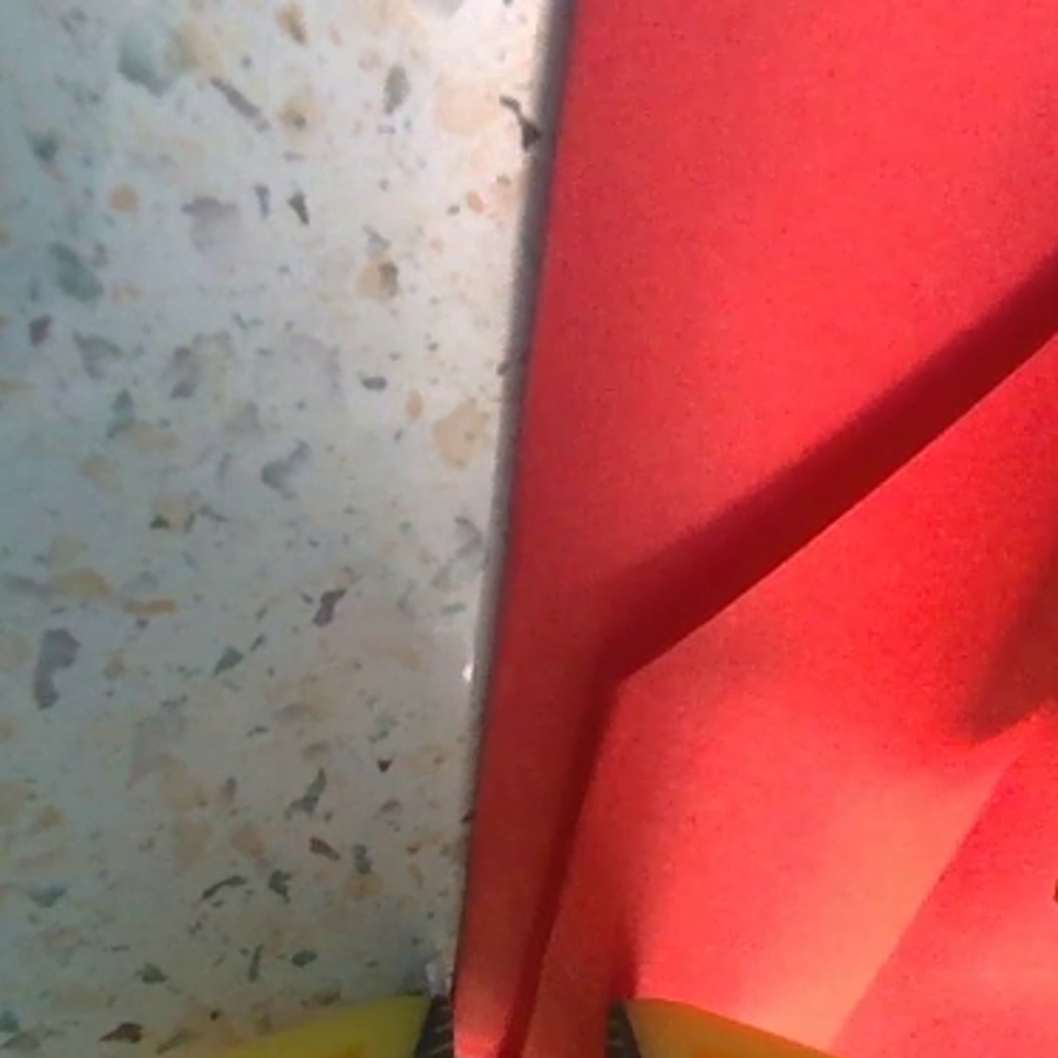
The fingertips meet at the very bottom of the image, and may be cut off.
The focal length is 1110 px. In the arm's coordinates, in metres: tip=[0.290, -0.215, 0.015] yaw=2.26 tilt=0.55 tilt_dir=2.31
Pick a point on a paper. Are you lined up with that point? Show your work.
Paper: pixel (826, 392)
Going straight down, the gripper lands at: (508, 1026)
Offset right in the picture ≈ 0.025 m
Offset up in the picture ≈ 0.053 m
Picture right, in the arm's axes = (cos(yaw), sin(yaw)) = (cos(2.26), sin(2.26)) = (-0.636, 0.772)
Picture up, in the arm's axes = (-sin(yaw), cos(yaw)) = (-0.772, -0.636)
Move = offset right × picture right + offset up × picture up = 0.025 × (-0.636, 0.772) + 0.053 × (-0.772, -0.636) = (-0.057, -0.014) m
New position = tip + move = (0.290, -0.215) + (-0.057, -0.014) = (0.233, -0.229) m
Distance to move = √((-0.057)² + (-0.014)²) = 0.059 m
Lined up (within 0.02 m)? 0.059 ≥ 0.02, so no
